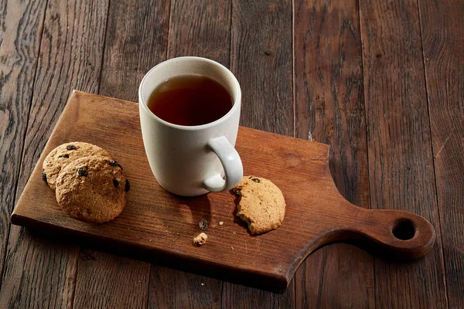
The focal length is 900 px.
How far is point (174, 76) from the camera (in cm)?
77.6
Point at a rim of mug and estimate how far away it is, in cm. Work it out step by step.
Position in the image: (196, 126)
Opposite edges: (138, 97), (240, 93)
Apparent span = √((240 - 138)² + (97 - 93)²) = 102 px
Physical span ≈ 8.4 cm
Distance from the camera = focal length · physical span / apparent span = 900 · 8.4 / 102 = 74.1 cm
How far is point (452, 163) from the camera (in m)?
0.91
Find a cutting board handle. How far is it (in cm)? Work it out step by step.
Position in the image: (390, 232)
Opposite edges: (343, 221), (434, 242)
Apparent span = √((434 - 343)² + (242 - 221)²) = 93 px
Physical span ≈ 8.5 cm
Distance from the camera = focal length · physical span / apparent span = 900 · 8.5 / 93 = 82.3 cm
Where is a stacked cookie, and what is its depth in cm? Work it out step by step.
Position in the image: (86, 181)
Opposite edges: (52, 151), (120, 213)
Apparent span = √((120 - 52)² + (213 - 151)²) = 92 px
Physical span ≈ 8.2 cm
Distance from the camera = focal length · physical span / apparent span = 900 · 8.2 / 92 = 80.2 cm
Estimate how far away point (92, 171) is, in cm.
79.6
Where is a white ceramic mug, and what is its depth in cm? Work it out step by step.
Position in the image: (191, 144)
Opposite edges: (179, 57), (202, 193)
Apparent span = √((202 - 179)² + (193 - 57)²) = 138 px
Physical span ≈ 11.6 cm
Distance from the camera = focal length · physical span / apparent span = 900 · 11.6 / 138 = 75.7 cm
